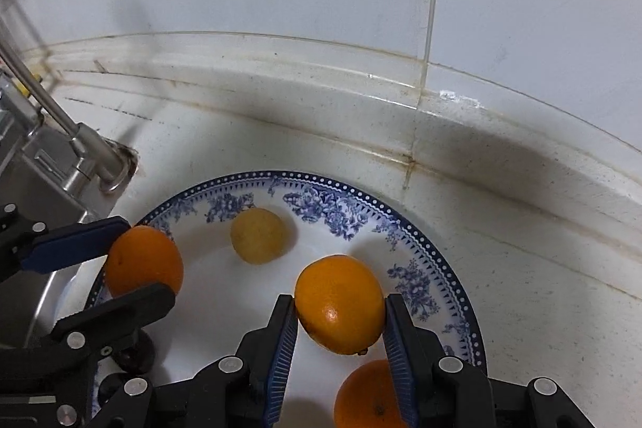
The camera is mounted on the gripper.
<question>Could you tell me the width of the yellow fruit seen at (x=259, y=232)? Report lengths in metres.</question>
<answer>0.027 m</answer>
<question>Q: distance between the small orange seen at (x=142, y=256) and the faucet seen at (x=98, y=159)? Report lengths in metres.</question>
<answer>0.137 m</answer>
